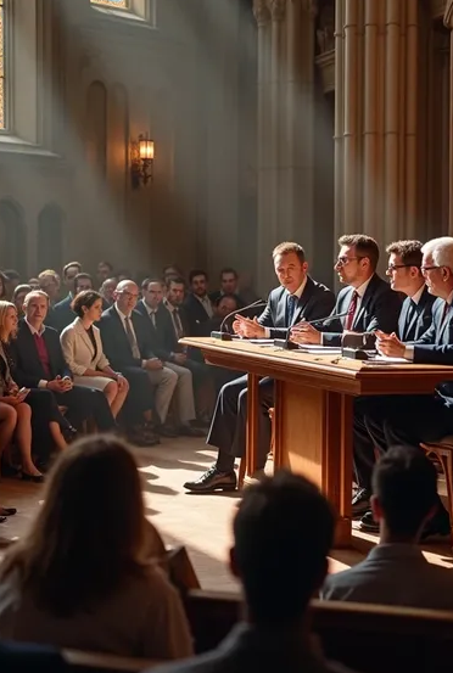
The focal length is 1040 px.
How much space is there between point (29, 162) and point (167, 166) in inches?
94.9

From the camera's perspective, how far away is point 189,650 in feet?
6.72

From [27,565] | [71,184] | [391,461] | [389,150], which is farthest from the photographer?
[71,184]

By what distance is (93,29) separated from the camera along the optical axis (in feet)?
48.2

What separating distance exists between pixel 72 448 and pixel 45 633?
1.20ft

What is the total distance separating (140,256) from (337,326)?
8.83m

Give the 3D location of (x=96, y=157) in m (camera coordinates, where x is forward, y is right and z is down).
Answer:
(14.79, -1.85, -2.55)

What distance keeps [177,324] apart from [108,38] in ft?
21.0

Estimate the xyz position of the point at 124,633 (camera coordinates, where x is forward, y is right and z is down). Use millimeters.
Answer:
(2047, -199, 582)

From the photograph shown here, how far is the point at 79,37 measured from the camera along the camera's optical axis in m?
14.6

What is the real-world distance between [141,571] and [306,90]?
1266 cm

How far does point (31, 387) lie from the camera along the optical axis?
7.67m

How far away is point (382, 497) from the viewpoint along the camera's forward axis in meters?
2.65

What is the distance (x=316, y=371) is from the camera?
515cm

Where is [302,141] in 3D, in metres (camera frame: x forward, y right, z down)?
(14.12, 1.03, -2.64)

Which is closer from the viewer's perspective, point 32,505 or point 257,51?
point 32,505

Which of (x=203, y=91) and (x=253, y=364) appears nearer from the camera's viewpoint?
(x=253, y=364)

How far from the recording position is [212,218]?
52.3ft

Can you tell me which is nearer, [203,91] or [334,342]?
[334,342]

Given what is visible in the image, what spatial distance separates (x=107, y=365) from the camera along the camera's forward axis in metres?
8.63

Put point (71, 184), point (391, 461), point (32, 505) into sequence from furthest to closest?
point (71, 184)
point (32, 505)
point (391, 461)

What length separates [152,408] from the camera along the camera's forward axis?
9.25 meters

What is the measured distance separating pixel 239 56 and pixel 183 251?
10.1 ft
